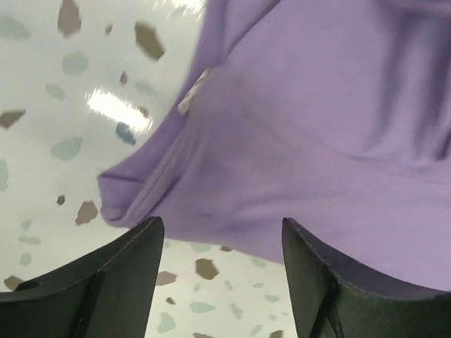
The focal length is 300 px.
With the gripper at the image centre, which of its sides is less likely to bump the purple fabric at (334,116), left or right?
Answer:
left
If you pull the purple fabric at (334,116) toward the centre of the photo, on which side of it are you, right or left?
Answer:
left
